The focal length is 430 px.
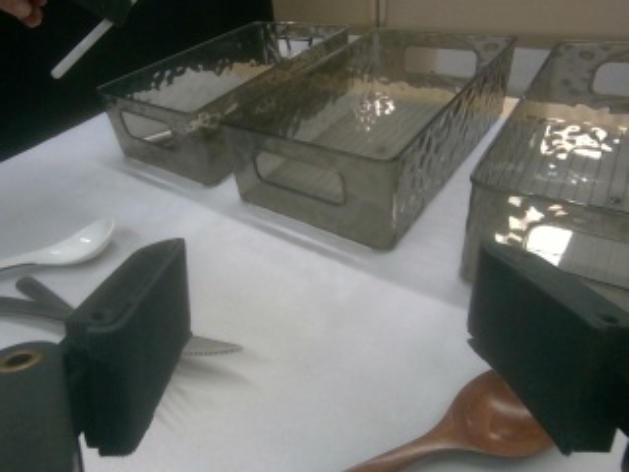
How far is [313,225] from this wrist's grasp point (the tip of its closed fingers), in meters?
0.23

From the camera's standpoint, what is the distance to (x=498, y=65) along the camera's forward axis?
15.39 inches

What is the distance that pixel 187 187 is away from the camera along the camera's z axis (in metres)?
0.41

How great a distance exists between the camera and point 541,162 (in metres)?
0.38

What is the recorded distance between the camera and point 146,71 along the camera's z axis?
464 millimetres

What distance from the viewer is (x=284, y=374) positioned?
24.5 centimetres

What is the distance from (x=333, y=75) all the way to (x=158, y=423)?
0.36 m

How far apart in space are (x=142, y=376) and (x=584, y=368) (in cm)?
7.2

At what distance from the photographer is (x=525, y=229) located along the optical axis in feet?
0.78

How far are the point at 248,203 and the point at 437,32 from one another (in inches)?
10.67

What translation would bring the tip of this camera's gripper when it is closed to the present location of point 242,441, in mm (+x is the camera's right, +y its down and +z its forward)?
(-39, 99, 104)

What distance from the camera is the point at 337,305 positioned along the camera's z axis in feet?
0.92

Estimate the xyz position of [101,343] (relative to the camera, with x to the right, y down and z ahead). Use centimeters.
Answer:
(-3.3, 1.6, 6.3)

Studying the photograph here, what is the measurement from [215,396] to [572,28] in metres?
0.89

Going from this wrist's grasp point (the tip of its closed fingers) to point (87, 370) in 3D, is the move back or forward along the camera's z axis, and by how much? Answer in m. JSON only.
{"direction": "back", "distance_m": 0.048}

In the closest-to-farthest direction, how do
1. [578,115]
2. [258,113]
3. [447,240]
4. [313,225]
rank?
[447,240] < [313,225] < [258,113] < [578,115]

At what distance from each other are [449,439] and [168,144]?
0.34 m

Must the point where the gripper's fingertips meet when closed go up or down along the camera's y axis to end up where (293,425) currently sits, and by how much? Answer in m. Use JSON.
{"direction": "down", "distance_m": 0.092}

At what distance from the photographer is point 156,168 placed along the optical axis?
0.44 meters

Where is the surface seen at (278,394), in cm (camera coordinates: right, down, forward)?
(-2.0, 8.8, 23.6)

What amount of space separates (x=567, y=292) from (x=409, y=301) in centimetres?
20.5

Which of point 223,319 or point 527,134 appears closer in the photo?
point 223,319

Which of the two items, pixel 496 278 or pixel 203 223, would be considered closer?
pixel 496 278

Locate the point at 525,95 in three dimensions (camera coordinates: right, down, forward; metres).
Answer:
(0.153, -0.102, 0.317)

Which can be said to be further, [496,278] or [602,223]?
[602,223]

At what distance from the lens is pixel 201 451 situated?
0.21m

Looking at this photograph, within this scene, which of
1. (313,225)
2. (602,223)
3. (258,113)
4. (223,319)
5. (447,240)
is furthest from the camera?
(258,113)
